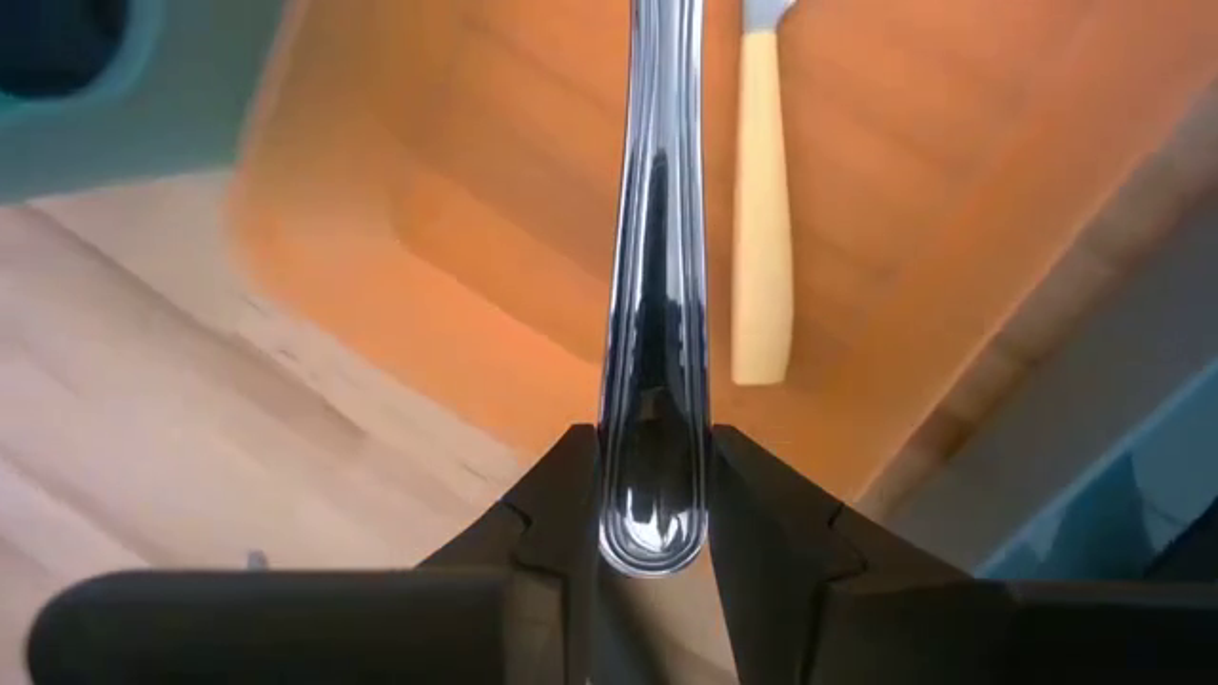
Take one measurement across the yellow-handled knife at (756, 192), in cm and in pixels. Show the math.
Physical size ≈ 1.6 cm
Edges: (736, 192), (787, 193)
Size in the image = √((787 - 736)² + (193 - 192)²) = 51 px
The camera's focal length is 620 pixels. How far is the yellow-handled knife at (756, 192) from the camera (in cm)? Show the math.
Depth = focal length · physical size / size in the image = 620 · 1.6 / 51 = 19.5 cm
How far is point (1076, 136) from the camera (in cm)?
17.9
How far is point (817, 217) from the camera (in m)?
0.202
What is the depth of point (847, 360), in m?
0.212
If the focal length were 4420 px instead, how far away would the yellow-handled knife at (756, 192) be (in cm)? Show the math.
Depth = focal length · physical size / size in the image = 4420 · 1.6 / 51 = 138.7 cm
